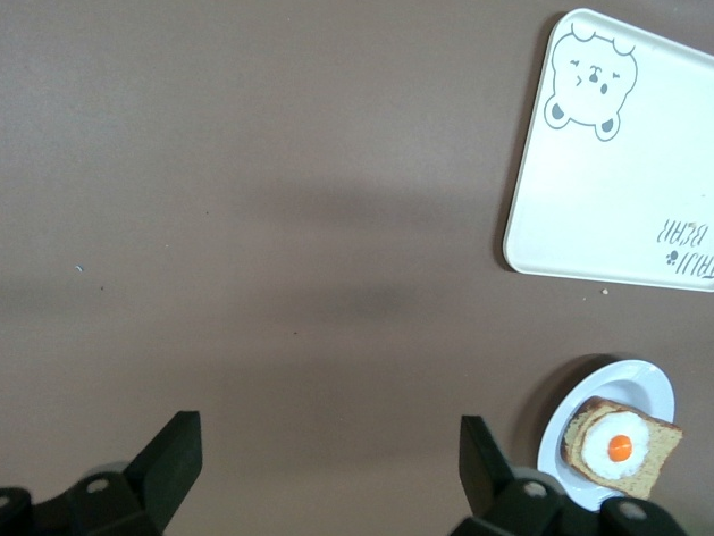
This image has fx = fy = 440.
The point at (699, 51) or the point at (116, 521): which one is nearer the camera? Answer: point at (116, 521)
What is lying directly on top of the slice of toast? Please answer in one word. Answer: Egg
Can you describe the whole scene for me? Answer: A plain brownish-grey surface is seen from above, with two black gripper fingers at the bottom edge. A white tray with a bear drawing lies at the upper right, and a small white plate holding a slice of bread topped with an egg sits at the lower right. Most of the rest of the surface is empty.
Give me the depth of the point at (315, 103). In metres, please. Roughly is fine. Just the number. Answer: 0.38
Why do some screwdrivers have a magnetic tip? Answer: A magnetic tip helps hold steel screws in place so they don't fall off while being positioned.
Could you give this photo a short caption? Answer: Robot gripper above a tabletop
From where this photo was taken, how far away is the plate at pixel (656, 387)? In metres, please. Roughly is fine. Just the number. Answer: 0.56
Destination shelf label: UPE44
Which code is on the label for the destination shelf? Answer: The destination shelf label reads UPE44.
